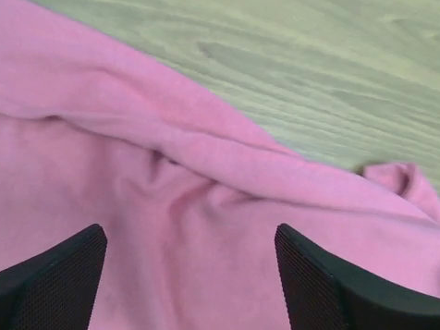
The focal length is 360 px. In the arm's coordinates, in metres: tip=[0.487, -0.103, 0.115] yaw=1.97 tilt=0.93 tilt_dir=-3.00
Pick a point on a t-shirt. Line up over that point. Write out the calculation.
T-shirt: pixel (182, 193)
Where the gripper would land: (147, 213)
Gap right in the image ≈ 0.025 m
Gap up in the image ≈ 0.012 m
Image right, in the arm's axes = (cos(yaw), sin(yaw)) = (cos(1.97), sin(1.97)) = (-0.389, 0.921)
Image up, in the arm's axes = (-sin(yaw), cos(yaw)) = (-0.921, -0.389)
Move = gap right · image right + gap up · image up = 0.025 · (-0.389, 0.921) + 0.012 · (-0.921, -0.389) = (-0.021, 0.018) m
New position = tip + move = (0.487, -0.103) + (-0.021, 0.018) = (0.466, -0.085) m
Length of the move = √((-0.021)² + 0.018²) = 0.028 m
Lined up to begin with (within 0.02 m)? 0.028 ≥ 0.02, so no
